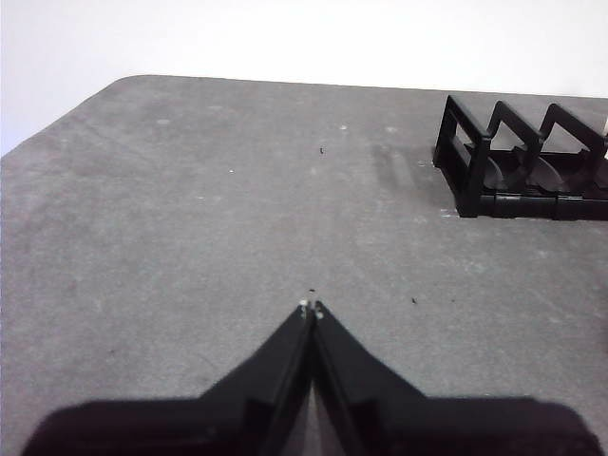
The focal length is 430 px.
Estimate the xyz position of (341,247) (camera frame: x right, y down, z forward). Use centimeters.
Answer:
(2.5, 1.5, 35.0)

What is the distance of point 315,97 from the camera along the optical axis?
67.2cm

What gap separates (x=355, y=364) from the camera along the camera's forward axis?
91 millimetres

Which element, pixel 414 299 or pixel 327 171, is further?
pixel 327 171

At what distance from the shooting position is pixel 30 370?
244 mm

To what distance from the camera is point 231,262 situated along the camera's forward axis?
1.080 ft

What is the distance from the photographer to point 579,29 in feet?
2.261

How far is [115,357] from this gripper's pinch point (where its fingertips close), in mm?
173

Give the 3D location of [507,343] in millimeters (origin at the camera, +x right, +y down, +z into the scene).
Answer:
(124, 73, 274)

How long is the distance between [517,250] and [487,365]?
0.133m

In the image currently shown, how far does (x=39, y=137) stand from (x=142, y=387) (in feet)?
1.316

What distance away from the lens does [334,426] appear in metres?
0.088

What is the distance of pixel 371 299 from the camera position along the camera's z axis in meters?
0.302

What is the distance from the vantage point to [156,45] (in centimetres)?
70.4

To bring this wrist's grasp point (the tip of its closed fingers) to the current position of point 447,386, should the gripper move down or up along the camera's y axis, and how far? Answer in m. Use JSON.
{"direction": "down", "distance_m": 0.063}

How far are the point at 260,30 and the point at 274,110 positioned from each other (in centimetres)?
16.8

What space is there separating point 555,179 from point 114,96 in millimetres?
592

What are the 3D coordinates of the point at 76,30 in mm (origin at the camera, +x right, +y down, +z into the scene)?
(-375, -317, 692)

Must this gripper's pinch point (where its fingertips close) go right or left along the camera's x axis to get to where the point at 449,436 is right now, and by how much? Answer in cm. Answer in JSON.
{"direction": "right", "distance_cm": 1.7}

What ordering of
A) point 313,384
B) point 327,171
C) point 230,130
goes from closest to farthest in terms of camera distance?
1. point 313,384
2. point 327,171
3. point 230,130

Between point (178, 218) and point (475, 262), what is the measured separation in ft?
0.822

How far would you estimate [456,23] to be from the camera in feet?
2.251

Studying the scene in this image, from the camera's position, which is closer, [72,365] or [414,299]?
[72,365]

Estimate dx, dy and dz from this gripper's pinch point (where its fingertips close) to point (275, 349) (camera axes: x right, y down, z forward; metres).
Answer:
(-0.008, 0.001, -0.035)

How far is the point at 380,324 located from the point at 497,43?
61.1 centimetres

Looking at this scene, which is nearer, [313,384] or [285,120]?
[313,384]

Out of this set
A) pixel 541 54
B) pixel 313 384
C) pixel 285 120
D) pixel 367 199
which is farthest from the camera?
pixel 541 54
